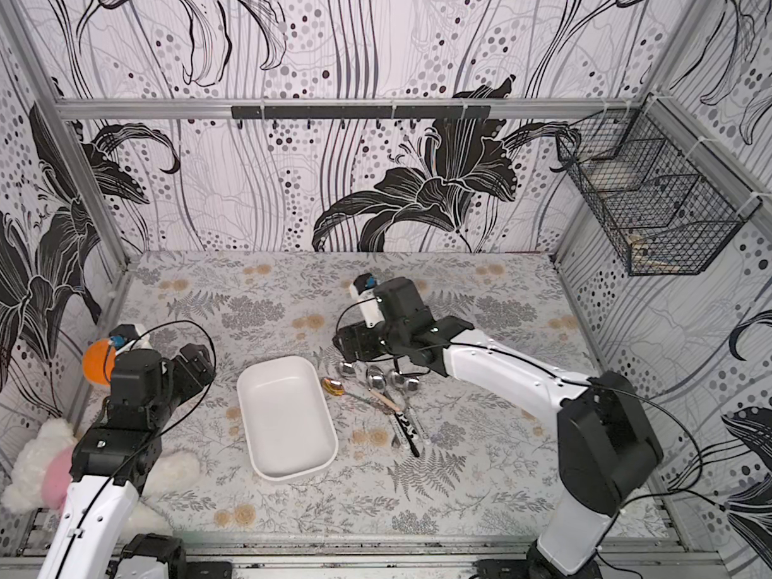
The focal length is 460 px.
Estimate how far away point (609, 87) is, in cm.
92.9
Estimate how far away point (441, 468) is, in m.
0.882
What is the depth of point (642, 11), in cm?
82.7
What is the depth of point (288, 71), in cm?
90.1
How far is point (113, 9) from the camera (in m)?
0.809
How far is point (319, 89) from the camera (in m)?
0.931
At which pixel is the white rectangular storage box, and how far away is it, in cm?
(288, 418), 94.0 cm
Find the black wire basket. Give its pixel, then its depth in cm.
(653, 187), 91.1 cm
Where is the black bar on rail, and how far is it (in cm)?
(238, 112), 92.4 cm
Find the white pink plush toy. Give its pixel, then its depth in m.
(45, 467), 0.778 m
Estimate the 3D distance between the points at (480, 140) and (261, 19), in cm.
52.7
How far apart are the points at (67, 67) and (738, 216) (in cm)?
118.1
